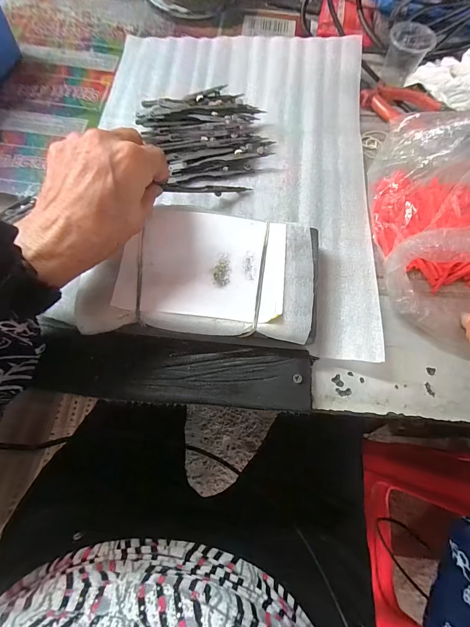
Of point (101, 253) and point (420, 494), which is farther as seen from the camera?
point (420, 494)

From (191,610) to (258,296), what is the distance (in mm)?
224

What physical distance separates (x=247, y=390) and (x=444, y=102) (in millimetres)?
407

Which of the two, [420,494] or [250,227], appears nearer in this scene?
[250,227]

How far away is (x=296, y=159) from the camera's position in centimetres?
33.8

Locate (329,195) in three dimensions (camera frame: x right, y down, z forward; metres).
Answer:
(0.098, -0.122, 0.323)

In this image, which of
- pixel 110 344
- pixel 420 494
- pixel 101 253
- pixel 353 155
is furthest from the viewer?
pixel 420 494

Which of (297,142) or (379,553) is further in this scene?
(379,553)

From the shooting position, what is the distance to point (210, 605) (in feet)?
0.716

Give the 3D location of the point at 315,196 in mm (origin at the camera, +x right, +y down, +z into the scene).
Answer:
(83, -121, 323)

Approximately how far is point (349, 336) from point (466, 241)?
120mm

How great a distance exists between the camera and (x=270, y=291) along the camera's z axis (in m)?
0.252

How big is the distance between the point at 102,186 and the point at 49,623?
0.271 metres

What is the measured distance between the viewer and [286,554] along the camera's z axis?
356 millimetres

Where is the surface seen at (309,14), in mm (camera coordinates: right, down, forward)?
(104, -414, 433)

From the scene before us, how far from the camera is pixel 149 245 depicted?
0.860ft

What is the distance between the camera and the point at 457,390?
26.4cm

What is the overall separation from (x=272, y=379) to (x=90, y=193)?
18.5 centimetres

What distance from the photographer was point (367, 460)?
2.200 ft

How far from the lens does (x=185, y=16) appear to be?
0.415 metres

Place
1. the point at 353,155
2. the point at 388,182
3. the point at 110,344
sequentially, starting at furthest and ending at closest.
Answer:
the point at 353,155, the point at 388,182, the point at 110,344

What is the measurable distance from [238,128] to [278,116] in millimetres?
69

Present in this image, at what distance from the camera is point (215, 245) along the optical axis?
0.265 m
